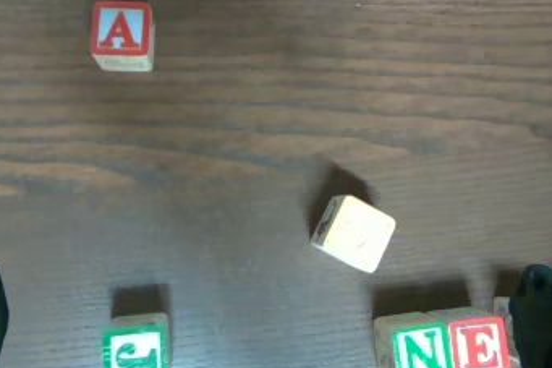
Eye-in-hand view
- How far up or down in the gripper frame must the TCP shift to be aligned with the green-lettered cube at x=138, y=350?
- 13.9 centimetres down.
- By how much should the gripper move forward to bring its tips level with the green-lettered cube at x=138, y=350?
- ~10.1 centimetres.
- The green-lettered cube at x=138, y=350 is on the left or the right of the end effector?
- Left.
